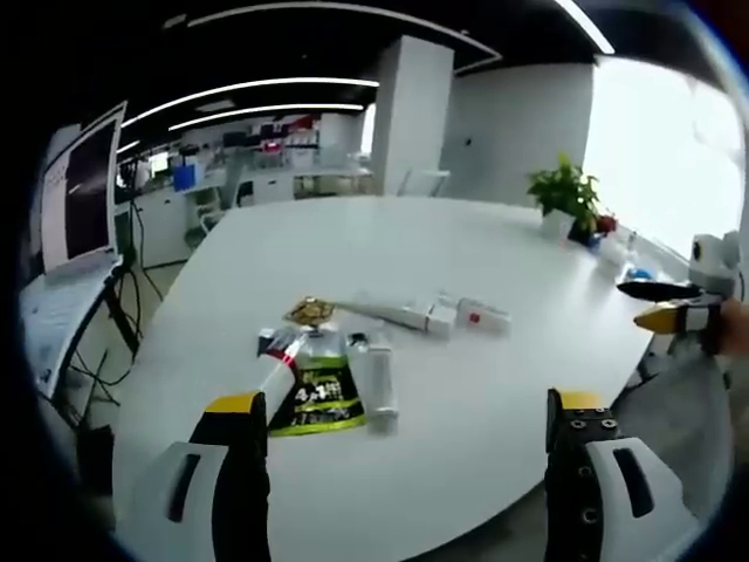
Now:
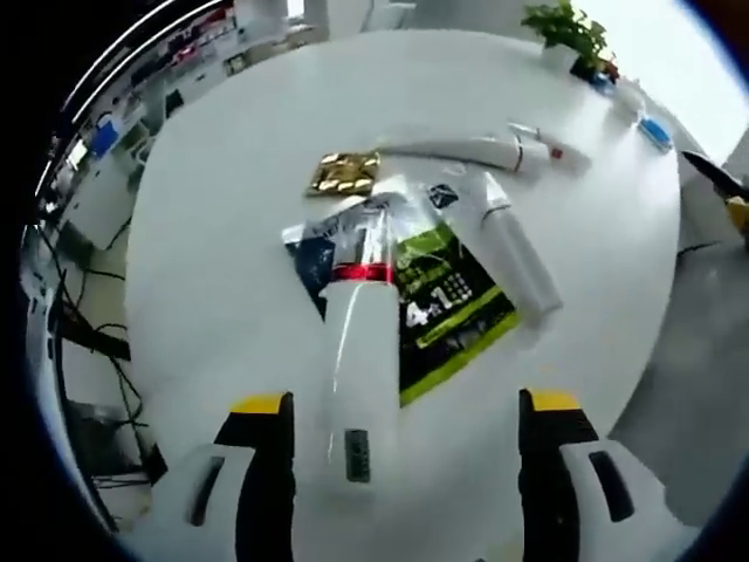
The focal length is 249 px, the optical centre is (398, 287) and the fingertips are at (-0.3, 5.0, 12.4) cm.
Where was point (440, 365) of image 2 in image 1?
[297, 426]
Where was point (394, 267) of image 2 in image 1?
[300, 365]
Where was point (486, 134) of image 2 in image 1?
[406, 303]
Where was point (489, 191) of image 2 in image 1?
[382, 340]
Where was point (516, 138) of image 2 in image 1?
[430, 308]
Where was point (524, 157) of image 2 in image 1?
[431, 322]
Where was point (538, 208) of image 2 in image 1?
[431, 359]
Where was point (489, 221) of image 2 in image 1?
[367, 357]
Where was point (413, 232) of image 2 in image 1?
[327, 354]
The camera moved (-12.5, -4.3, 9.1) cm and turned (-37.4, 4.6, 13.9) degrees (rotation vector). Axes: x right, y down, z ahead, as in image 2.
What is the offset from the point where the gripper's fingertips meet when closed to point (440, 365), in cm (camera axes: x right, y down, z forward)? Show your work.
Match in image 1: (297, 426)
Lens distortion: too large to triangulate
Depth by eye ≈ 15.3 cm
Right of the camera ≈ 2.7 cm
Down from the camera ≈ 5.0 cm
From the fingertips = (right, down, depth) - fingertips = (2.7, 5.0, 15.3) - (-0.3, 5.0, 12.4) = (3.0, 0.0, 2.9) cm
Would the fingertips close on that exact spot? no
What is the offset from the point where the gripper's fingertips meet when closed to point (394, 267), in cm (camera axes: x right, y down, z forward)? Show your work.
Match in image 1: (300, 365)
Lens distortion: too large to triangulate
Depth by eye ≈ 17.6 cm
Right of the camera = (x - centre x) · depth / focal length = (394 - 398) · 17.6 / 249 = -0.3 cm
Down from the camera = (y - centre y) · depth / focal length = (267 - 287) · 17.6 / 249 = -1.4 cm
From the fingertips = (right, down, depth) - fingertips = (-0.3, -1.4, 17.6) - (-0.3, 5.0, 12.4) = (0.0, -6.4, 5.2) cm
Would the fingertips close on that exact spot? no
